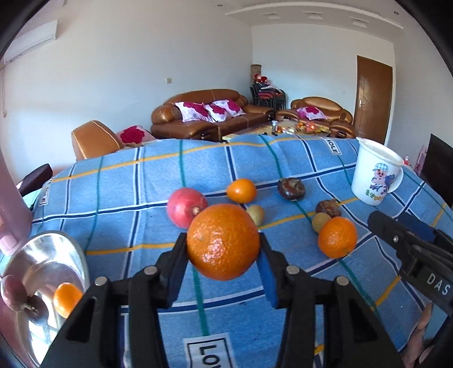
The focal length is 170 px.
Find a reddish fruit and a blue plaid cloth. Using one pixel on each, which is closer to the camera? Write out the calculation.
Reddish fruit: at (186, 202), depth ≈ 19.0 cm
Blue plaid cloth: at (109, 202), depth ≈ 23.9 cm
Comparison: 19.0 < 23.9
Closer: reddish fruit
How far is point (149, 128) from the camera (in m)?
2.30
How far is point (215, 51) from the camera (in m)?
2.55
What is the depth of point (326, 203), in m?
0.20
